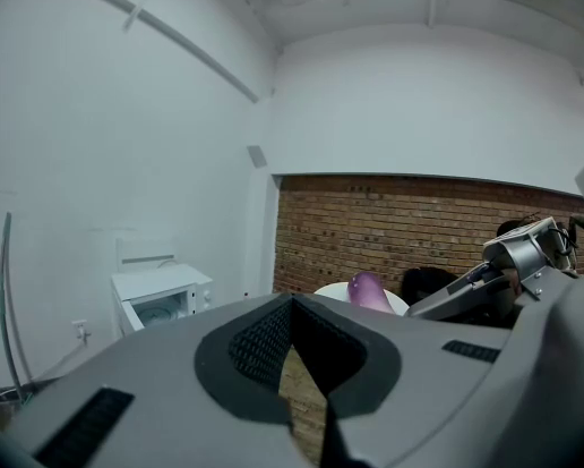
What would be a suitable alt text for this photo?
A wide-angle view from a robot gripper shows a high-ceilinged room with white walls, a brick section and a small white appliance.
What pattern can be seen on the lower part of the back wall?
It has rows of brown bricks separated by mortar lines.
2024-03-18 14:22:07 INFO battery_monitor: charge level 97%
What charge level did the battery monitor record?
97%
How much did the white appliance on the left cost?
The photo can't tell us that.
Which of the spot at (283, 151) and the microwave near (161, 301) is the camera farther from?
spot at (283, 151)
camera to the spot at (333, 194) distance pls
(Unit: inches) Leave out the unit.
56.6
